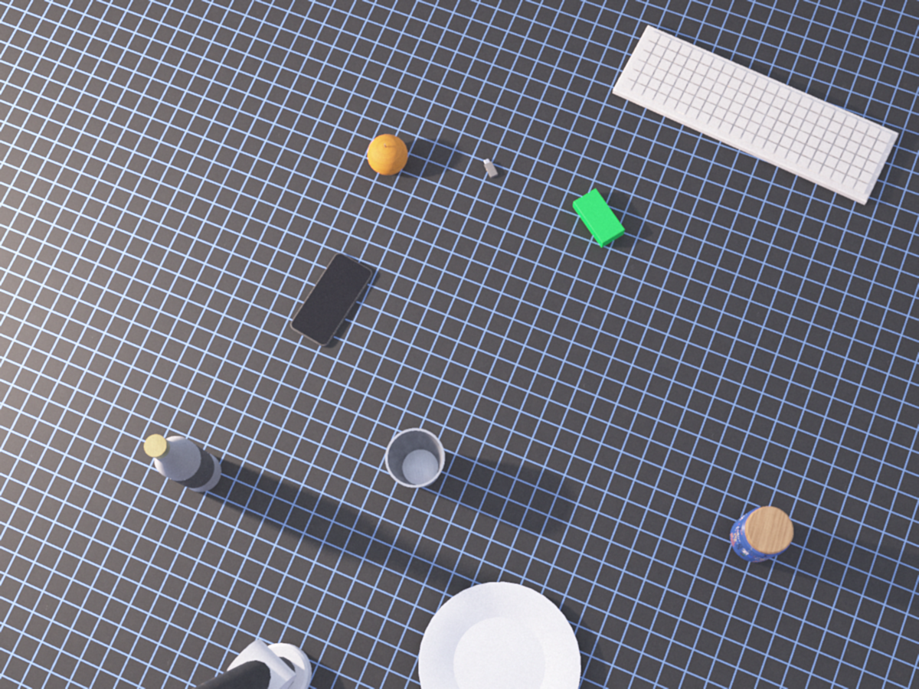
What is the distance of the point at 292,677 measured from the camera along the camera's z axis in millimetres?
1553

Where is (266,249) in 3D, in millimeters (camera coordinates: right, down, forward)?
(-307, -151, 1871)

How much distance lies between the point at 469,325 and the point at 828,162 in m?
0.618

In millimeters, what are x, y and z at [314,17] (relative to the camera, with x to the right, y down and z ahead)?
(-244, -549, 1974)

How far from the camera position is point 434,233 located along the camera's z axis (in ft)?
6.108

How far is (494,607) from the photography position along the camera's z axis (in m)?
1.698

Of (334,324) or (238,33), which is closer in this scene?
(334,324)

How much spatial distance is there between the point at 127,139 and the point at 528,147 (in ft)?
2.163

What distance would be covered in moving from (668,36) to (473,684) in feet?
3.493

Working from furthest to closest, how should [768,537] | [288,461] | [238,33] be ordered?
[238,33] > [288,461] > [768,537]

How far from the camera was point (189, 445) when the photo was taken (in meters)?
1.643

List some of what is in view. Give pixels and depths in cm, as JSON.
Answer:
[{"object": "box", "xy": [598, 217], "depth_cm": 183.1}, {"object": "jar", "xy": [762, 533], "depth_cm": 159.4}]

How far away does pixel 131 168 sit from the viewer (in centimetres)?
192.1

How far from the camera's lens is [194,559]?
1.749m

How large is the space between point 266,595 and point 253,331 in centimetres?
40.5

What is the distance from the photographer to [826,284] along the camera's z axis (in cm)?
180.4

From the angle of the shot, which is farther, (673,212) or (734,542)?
(673,212)

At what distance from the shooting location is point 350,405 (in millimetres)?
1797
